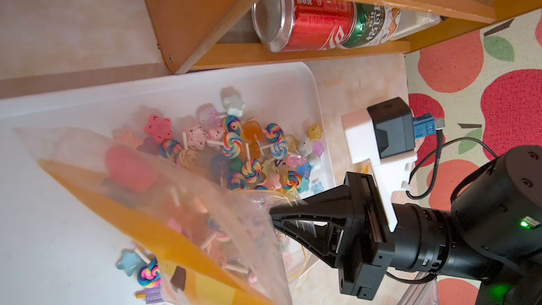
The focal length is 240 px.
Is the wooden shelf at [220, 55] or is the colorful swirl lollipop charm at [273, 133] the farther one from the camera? Comparing how far the wooden shelf at [220, 55] and the colorful swirl lollipop charm at [273, 133] are from the camera, the farther is the colorful swirl lollipop charm.
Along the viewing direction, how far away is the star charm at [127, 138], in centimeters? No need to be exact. The distance between the lens and the star charm at [127, 138] is 21 cm.
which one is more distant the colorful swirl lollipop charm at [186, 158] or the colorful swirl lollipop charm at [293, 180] Between the colorful swirl lollipop charm at [186, 158] and the colorful swirl lollipop charm at [293, 180], the greater distance from the camera belongs to the colorful swirl lollipop charm at [293, 180].
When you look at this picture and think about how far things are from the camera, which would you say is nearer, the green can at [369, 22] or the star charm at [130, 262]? Out of the green can at [369, 22] and the star charm at [130, 262], closest to the camera is the star charm.
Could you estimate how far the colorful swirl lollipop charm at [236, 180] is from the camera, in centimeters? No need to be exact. Measured from the camera, the colorful swirl lollipop charm at [236, 180] is 26 cm away.
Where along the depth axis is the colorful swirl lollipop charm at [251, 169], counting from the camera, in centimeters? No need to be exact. The depth of the colorful swirl lollipop charm at [251, 169] is 27 cm.
